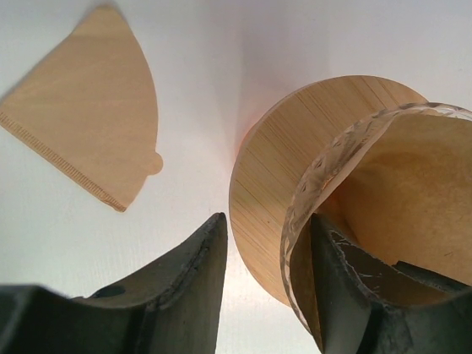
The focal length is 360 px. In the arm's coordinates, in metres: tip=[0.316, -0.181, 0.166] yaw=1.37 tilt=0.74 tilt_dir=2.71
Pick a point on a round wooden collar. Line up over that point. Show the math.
Round wooden collar: pixel (284, 133)
Spot straight below the gripper: (268, 220)
Error right in the picture ≈ 0.010 m
Error up in the picture ≈ 0.035 m
Picture right, in the arm's axes = (cos(yaw), sin(yaw)) = (cos(1.37), sin(1.37)) = (0.199, 0.980)
Picture up, in the arm's axes = (-sin(yaw), cos(yaw)) = (-0.980, 0.199)
Move = error right × picture right + error up × picture up = 0.010 × (0.199, 0.980) + 0.035 × (-0.980, 0.199) = (-0.032, 0.017) m
Goal = tip + move = (0.316, -0.181) + (-0.032, 0.017) = (0.284, -0.164) m
Distance to move = √((-0.032)² + 0.017²) = 0.036 m
Lined up before moving (within 0.02 m)? 0.036 ≥ 0.02, so no
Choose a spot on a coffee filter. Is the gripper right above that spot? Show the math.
Coffee filter: pixel (436, 193)
Spot straight below the gripper: (268, 220)
Error right in the picture ≈ 0.070 m
Error up in the picture ≈ 0.010 m
Picture right, in the arm's axes = (cos(yaw), sin(yaw)) = (cos(1.37), sin(1.37)) = (0.199, 0.980)
Picture up, in the arm's axes = (-sin(yaw), cos(yaw)) = (-0.980, 0.199)
Move = error right × picture right + error up × picture up = 0.070 × (0.199, 0.980) + 0.010 × (-0.980, 0.199) = (0.004, 0.071) m
Goal = tip + move = (0.316, -0.181) + (0.004, 0.071) = (0.320, -0.110) m
Distance to move = √(0.004² + 0.071²) = 0.071 m
Lined up (within 0.02 m)? 0.071 ≥ 0.02, so no
